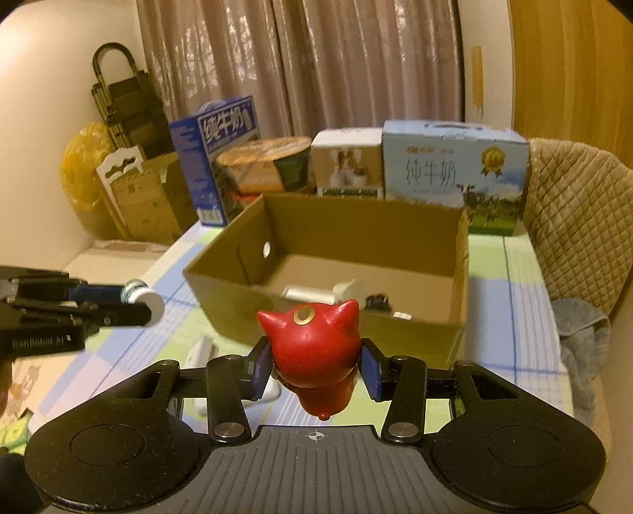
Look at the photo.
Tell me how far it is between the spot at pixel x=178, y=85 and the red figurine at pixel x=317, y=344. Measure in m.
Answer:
Around 2.041 metres.
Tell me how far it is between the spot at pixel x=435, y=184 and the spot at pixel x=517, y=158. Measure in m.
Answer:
Around 0.165 metres.
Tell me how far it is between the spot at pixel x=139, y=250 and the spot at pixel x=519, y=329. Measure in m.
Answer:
Around 1.467 metres.
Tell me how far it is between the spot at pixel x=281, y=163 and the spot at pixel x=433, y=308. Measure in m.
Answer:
Around 0.362 metres.
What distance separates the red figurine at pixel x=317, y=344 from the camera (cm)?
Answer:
Around 11.6 centimetres.
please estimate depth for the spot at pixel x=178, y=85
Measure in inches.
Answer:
Around 58.0 inches.
